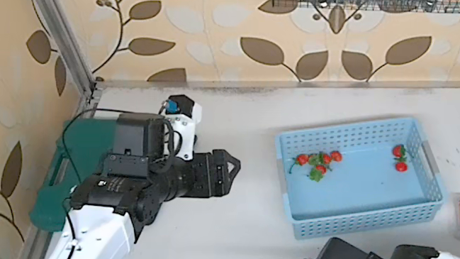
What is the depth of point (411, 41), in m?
1.189
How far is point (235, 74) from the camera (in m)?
1.254
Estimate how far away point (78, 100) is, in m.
1.279
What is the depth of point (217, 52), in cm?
121.0
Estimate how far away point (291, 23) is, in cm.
114.4
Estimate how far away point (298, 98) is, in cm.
122.8
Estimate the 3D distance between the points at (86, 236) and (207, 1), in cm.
68.9
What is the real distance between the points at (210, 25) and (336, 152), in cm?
39.3
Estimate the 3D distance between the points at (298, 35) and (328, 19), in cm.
7.6
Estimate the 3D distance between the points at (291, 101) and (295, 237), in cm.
37.5
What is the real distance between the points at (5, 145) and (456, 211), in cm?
85.9
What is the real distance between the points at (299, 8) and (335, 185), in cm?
38.5
